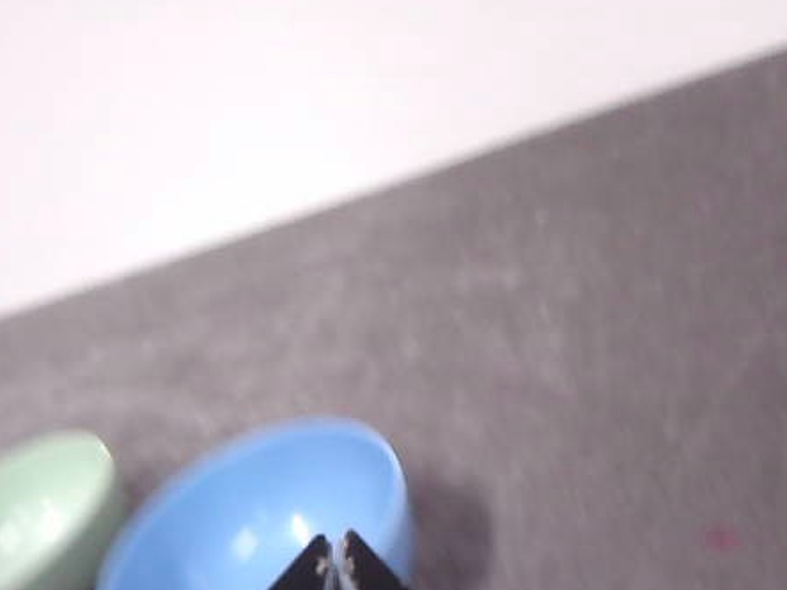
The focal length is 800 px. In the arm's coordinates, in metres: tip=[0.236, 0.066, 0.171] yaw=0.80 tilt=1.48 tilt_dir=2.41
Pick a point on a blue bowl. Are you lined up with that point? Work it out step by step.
Blue bowl: at (233, 537)
Where the gripper would land if lowered straight down: below the image
Error right in the image ≈ -0.099 m
Error up in the image ≈ 0.204 m
Image right, in the arm's axes = (cos(yaw), sin(yaw)) = (cos(0.80), sin(0.80)) = (0.697, 0.717)
Image up, in the arm's axes = (-sin(yaw), cos(yaw)) = (-0.717, 0.697)
Move = error right × image right + error up × image up = -0.099 × (0.697, 0.717) + 0.204 × (-0.717, 0.697) = (-0.215, 0.071) m
Goal = tip + move = (0.236, 0.066) + (-0.215, 0.071) = (0.021, 0.137) m
Distance to move = √((-0.215)² + 0.071²) = 0.226 m
Lined up (within 0.02 m)? 0.226 ≥ 0.02, so no
